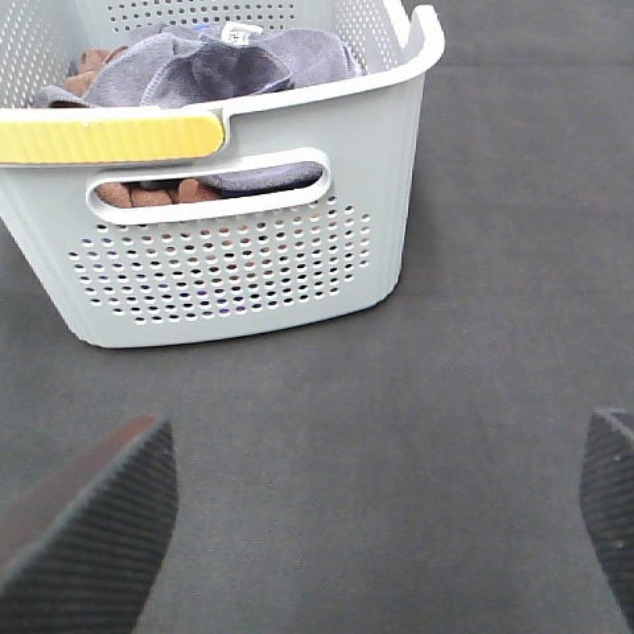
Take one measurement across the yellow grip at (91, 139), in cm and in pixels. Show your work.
Physical size ≈ 2.5 cm
Opposite edges: (91, 109), (91, 163)
Size in the image = 163 - 109 = 54 px
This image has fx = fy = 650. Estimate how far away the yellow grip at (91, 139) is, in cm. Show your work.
Depth = focal length * physical size / size in the image = 650 * 2.5 / 54 = 30.1 cm
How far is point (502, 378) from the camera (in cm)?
43.2
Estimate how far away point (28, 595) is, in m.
0.07
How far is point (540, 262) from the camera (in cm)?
50.4
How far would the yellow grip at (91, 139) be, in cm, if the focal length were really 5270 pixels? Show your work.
Depth = focal length * physical size / size in the image = 5270 * 2.5 / 54 = 244.0 cm
